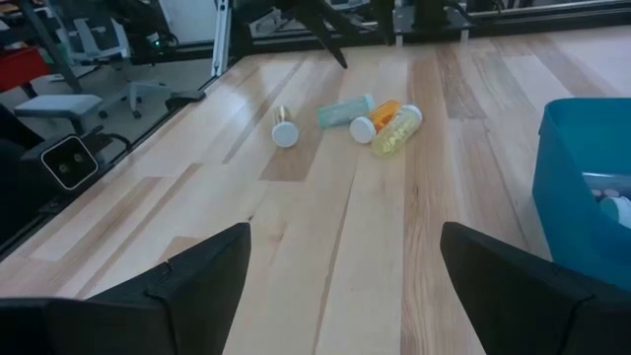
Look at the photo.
Q1. Is the target, the yellow-green bottle, left or right of where the fingers are?
a. right
b. left
A1. a. right

